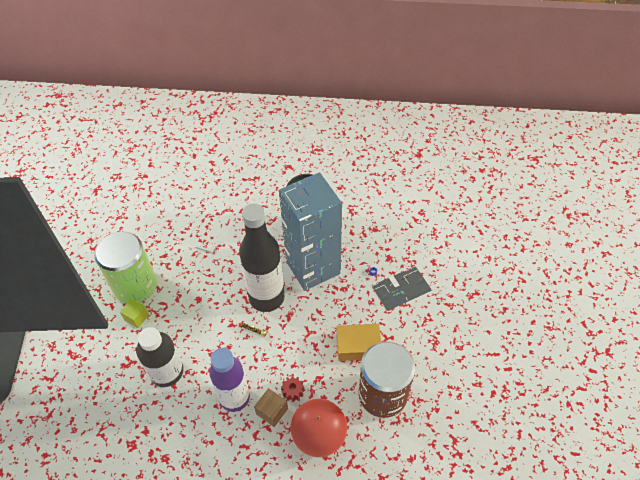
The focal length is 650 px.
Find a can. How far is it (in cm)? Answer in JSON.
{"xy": [385, 379], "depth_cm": 88.2}
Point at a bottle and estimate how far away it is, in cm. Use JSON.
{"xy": [229, 380], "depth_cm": 88.7}
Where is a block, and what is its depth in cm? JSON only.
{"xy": [134, 313], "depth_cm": 103.6}
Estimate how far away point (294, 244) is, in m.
1.013
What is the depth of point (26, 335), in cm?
104.9
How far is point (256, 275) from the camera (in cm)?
97.3
